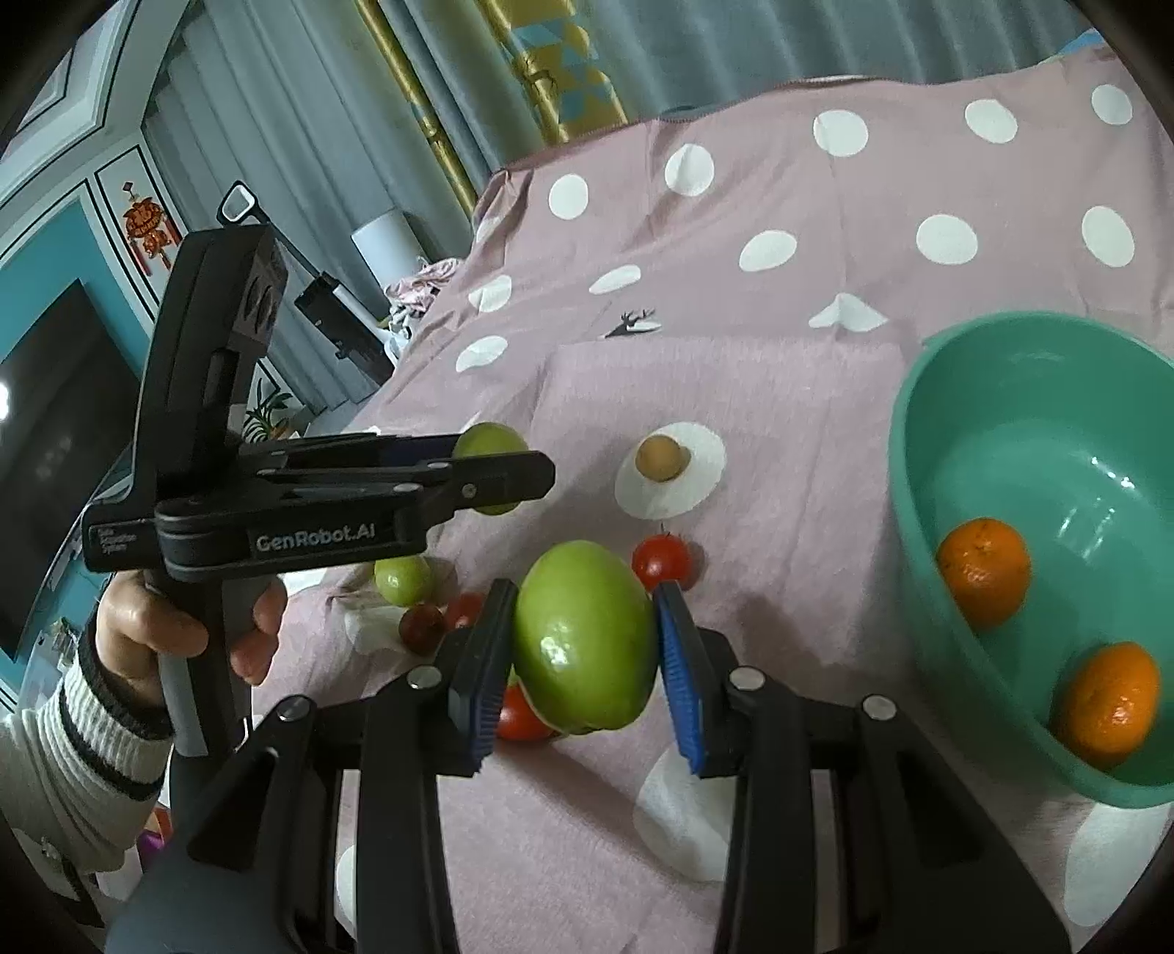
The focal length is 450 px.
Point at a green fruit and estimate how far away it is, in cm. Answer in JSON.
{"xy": [585, 627], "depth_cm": 9.5}
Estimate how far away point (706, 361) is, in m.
0.287
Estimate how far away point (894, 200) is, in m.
0.320
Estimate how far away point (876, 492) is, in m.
0.157
